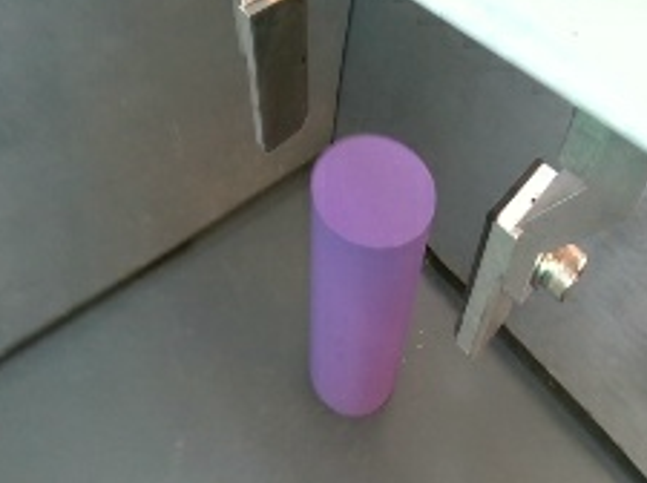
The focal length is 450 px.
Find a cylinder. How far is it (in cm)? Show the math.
Pixel: (372, 196)
Opposite edges: (311, 276), (418, 276)
Span in the image = 418 − 311 = 107 px
Real span ≈ 4.5 cm
Distance from the camera = focal length × real span ÷ span in the image = 450 × 4.5 ÷ 107 = 18.9 cm
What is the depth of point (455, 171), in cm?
28.4
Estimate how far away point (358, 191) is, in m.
0.179
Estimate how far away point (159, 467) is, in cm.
22.3
